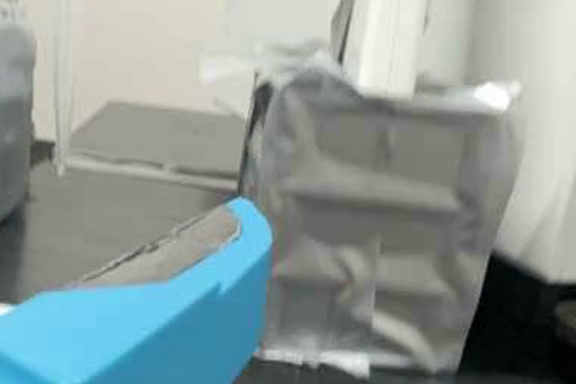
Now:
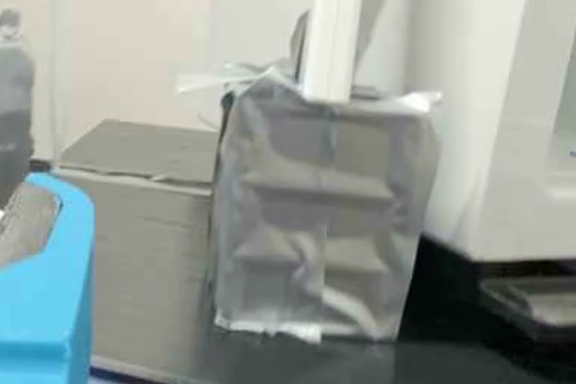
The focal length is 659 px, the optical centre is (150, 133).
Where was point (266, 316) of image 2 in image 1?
[305, 343]
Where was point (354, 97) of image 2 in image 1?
[419, 91]
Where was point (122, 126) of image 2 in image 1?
[130, 105]
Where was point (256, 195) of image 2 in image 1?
[297, 203]
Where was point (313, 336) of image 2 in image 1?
[361, 368]
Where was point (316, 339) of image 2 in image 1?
[365, 372]
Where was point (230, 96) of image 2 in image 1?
[267, 87]
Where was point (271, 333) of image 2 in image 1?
[312, 365]
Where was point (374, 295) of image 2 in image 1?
[433, 321]
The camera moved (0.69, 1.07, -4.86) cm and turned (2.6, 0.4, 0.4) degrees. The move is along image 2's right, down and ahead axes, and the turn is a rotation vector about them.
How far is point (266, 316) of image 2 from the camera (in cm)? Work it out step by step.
In image 1: (305, 343)
Lens distortion: small
With the camera's turn undone = (305, 343) rotated by (-2.6, -0.4, -0.4) degrees = (304, 375)
Shift in y = 375 - 316 = 59 px
Pixels from centre = 375 - 133 = 242 px
Depth = (focal length × move down - pixels from centre × move ahead) / shift = (659 × 1.07 - 242 × (-4.86)) / 59 = (705.13 - (-1176.12)) / 59 = 1881.25 / 59 = 31.9 cm
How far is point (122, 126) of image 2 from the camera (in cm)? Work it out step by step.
In image 1: (130, 105)
Lens distortion: small
With the camera's turn undone = (130, 105) rotated by (-2.6, -0.4, -0.4) degrees = (125, 135)
Shift in y = 135 - 126 = 9 px, too small to triangulate
Estimated depth ≈ 79.8 cm
